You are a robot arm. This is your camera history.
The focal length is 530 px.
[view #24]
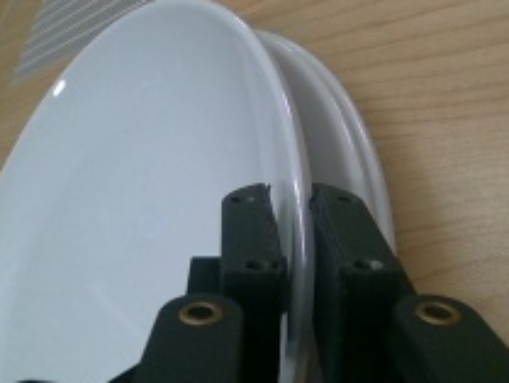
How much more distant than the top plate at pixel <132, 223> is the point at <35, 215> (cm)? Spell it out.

three centimetres

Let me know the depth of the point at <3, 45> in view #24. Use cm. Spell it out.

forty-seven centimetres

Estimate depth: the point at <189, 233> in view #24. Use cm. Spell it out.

eighteen centimetres

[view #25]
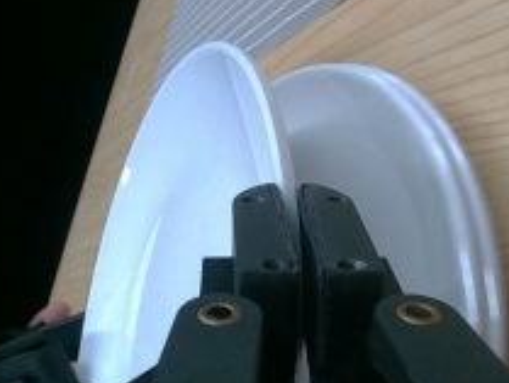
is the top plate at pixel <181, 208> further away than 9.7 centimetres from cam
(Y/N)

Y

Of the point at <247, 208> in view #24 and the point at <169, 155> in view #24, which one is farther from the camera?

the point at <169, 155> in view #24

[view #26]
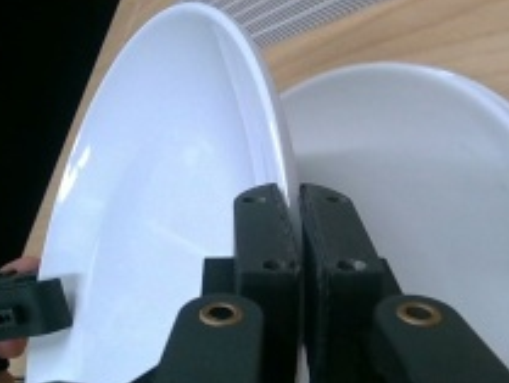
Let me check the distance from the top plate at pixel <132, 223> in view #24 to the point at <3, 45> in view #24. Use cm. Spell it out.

thirty-six centimetres

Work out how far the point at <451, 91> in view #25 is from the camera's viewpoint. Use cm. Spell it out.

sixteen centimetres

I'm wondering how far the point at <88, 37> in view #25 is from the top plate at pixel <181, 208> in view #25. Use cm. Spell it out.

one hundred twenty-two centimetres

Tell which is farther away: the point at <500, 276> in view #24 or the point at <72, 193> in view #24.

the point at <72, 193> in view #24

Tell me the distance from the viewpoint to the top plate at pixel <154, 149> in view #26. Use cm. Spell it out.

twenty-two centimetres

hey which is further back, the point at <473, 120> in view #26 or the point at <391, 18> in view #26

the point at <391, 18> in view #26

